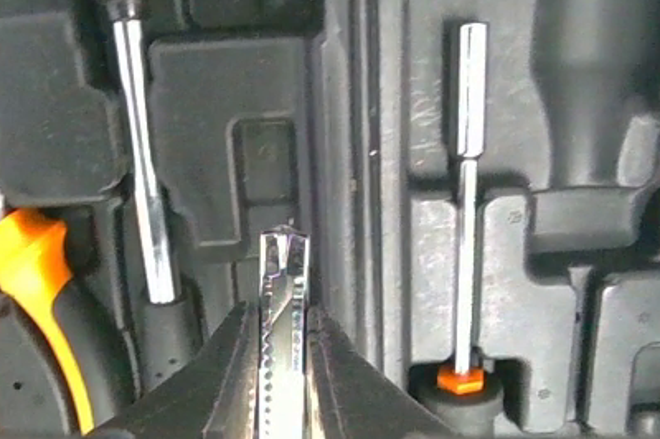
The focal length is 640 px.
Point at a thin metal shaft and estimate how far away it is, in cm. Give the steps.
Location: (162, 281)
Endpoints: (126, 19), (164, 302)
Size in the image = √((164 − 126)² + (302 − 19)²) = 286 px
Real size ≈ 7.6 cm
Depth = focal length × real size / size in the image = 640 × 7.6 / 286 = 17.0 cm
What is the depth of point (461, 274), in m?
0.178
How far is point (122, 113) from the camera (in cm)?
16.2
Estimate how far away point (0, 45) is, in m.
0.153
